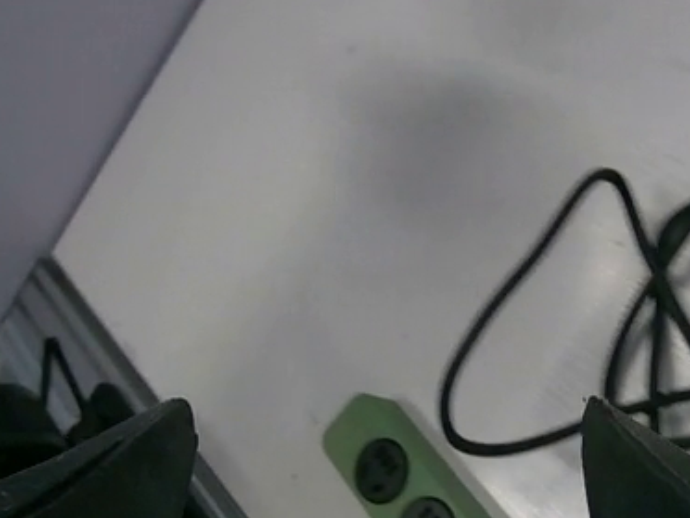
Input: I'm trying to tell which is farther from the camera, pixel (171, 244) or pixel (408, 294).
Output: pixel (171, 244)
Input: I'm trying to tell which is farther from the camera, pixel (327, 30) or pixel (451, 54).
Output: pixel (327, 30)
Input: I'm trying to tell which is farther from the camera, pixel (505, 403) or pixel (223, 440).
Output: pixel (223, 440)
Input: Give me the range from the camera to pixel (505, 307). Answer in cm.
Output: 42.2
